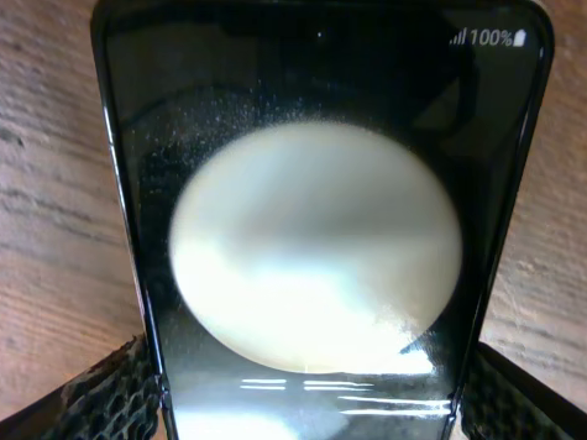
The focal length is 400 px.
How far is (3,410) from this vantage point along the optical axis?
117mm

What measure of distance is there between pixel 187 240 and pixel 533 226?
0.07m

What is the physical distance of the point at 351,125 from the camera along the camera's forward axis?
0.06 meters

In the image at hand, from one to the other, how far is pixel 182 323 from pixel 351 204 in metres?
0.04

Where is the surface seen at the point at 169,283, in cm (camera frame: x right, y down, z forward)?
(-2.3, 1.2, 7.7)

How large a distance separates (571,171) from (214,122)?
0.228ft

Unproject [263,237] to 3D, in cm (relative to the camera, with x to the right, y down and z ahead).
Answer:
(-0.5, 0.3, 7.1)

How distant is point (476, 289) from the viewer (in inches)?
2.98

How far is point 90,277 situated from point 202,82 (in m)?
0.06

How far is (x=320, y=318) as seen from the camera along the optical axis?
0.08 meters

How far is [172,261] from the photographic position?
7.4 centimetres

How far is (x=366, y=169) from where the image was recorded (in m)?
0.07

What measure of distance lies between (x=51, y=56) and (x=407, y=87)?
0.209 ft

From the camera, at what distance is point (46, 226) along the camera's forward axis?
90mm

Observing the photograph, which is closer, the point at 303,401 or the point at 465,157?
the point at 465,157

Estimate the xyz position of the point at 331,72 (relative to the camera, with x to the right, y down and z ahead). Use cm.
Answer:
(0.6, -2.2, 6.1)

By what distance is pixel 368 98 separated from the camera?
0.06m

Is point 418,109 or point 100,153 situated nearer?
point 418,109

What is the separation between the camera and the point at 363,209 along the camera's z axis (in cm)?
6.8

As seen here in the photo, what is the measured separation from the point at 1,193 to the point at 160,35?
0.178ft

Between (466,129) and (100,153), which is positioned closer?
(466,129)
